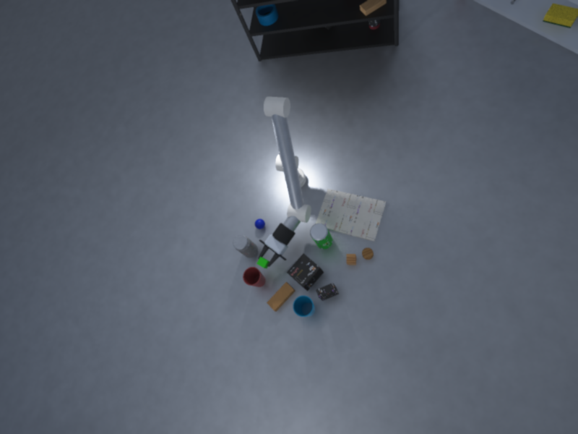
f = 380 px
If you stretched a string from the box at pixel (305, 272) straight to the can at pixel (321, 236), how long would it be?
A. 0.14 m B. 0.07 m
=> A.
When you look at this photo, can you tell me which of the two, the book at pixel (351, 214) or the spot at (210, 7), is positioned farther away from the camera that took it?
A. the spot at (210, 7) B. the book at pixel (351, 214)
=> A.
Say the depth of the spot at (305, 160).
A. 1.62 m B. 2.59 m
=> A.
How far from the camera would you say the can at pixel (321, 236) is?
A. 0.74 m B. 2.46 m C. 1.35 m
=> C.
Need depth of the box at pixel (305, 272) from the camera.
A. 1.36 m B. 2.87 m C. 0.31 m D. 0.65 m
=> A.
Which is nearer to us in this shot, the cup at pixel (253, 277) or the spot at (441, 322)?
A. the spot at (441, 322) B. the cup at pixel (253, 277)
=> A.
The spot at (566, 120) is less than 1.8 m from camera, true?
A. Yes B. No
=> A.
